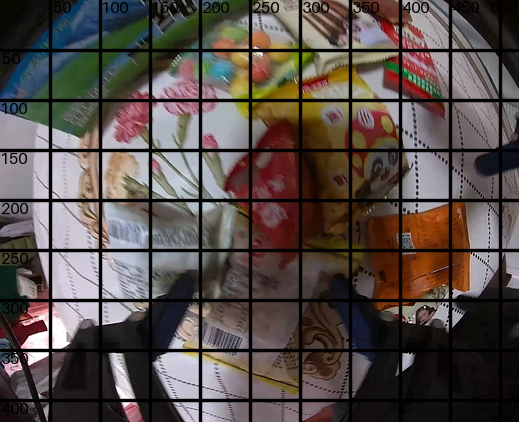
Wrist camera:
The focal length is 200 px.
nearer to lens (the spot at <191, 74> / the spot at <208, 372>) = The spot at <191, 74>.
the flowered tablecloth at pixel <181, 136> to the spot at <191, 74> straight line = 53 mm.
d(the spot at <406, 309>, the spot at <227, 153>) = 181 mm.
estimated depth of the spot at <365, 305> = 66 mm.
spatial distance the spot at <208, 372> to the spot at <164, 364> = 51 mm.
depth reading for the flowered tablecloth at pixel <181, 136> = 131 mm.
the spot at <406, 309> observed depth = 119 mm.
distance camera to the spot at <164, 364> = 153 mm.
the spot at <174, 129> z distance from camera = 131 mm.
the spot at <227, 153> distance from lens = 128 mm.
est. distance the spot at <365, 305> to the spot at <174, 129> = 159 mm.
